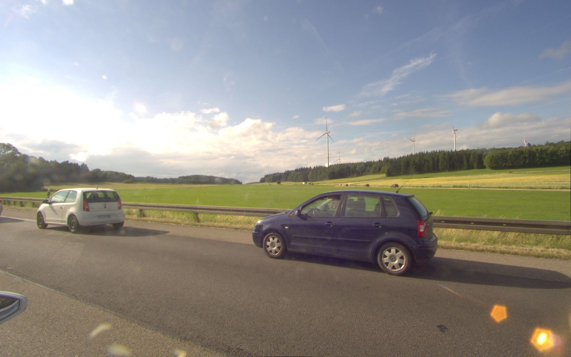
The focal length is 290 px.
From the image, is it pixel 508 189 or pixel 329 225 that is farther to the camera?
pixel 508 189

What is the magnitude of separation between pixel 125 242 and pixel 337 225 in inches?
238

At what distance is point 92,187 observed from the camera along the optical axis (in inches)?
409

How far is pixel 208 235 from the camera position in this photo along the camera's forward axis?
9158 millimetres

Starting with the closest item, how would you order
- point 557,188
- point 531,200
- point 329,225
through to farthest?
point 329,225 < point 531,200 < point 557,188

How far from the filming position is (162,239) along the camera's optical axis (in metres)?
8.52

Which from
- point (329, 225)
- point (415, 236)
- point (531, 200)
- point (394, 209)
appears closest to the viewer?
point (415, 236)

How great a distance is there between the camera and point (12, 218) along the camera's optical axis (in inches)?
549

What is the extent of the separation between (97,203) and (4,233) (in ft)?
9.38

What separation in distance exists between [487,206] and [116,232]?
4178 cm

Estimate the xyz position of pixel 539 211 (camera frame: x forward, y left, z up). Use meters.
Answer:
(29.66, -25.76, -2.67)

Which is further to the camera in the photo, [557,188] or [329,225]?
[557,188]

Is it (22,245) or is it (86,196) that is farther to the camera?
(86,196)

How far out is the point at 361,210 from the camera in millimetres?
6214

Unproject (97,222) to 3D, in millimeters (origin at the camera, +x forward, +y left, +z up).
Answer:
(9812, 6339, -1263)

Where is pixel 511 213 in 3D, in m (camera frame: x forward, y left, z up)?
(28.73, -22.25, -2.77)

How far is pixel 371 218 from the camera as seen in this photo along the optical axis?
6.11m

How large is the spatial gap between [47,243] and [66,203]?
2720mm

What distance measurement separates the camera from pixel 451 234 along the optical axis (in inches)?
456

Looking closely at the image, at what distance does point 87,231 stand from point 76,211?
0.77 meters

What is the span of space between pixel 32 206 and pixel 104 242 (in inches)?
712

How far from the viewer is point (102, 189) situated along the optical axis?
10.2 metres

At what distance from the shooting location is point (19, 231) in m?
9.81
